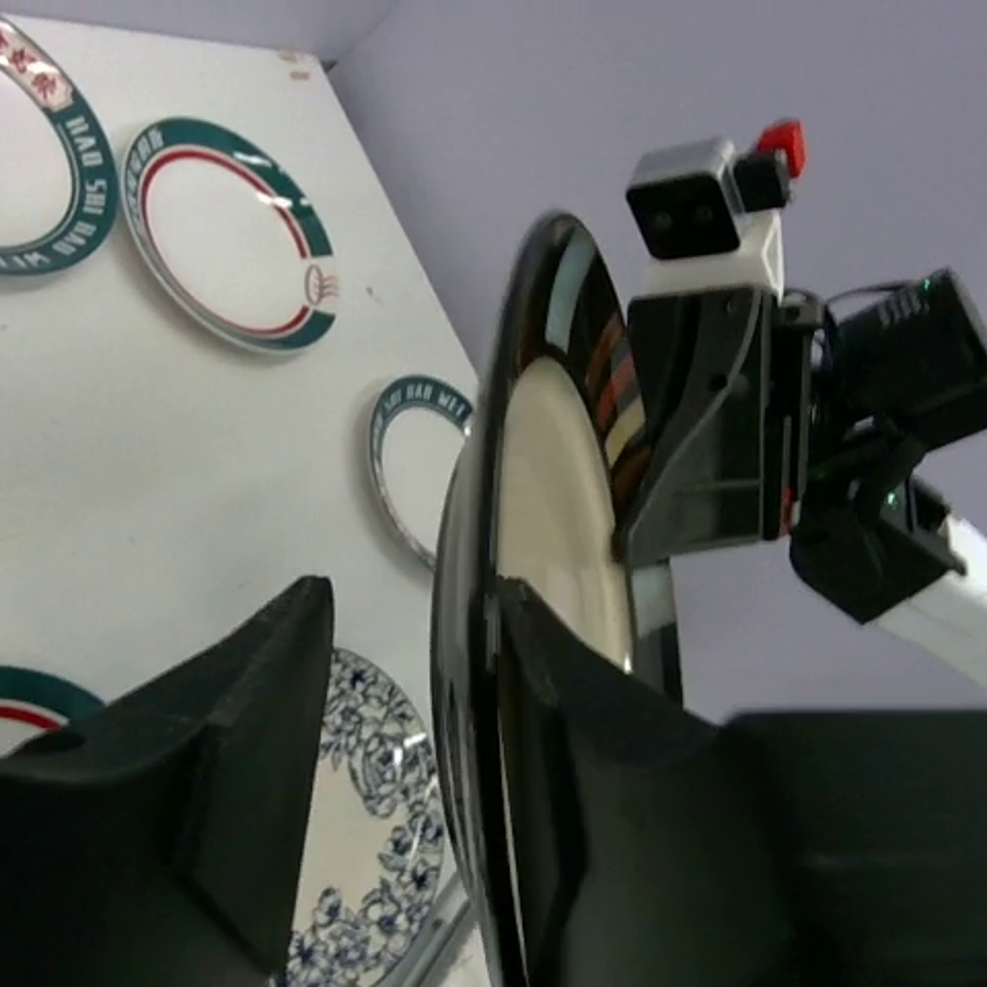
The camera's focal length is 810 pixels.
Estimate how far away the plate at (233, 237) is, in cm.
58.0
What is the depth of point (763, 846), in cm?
3.4
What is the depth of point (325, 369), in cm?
67.1
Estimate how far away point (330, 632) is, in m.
0.146
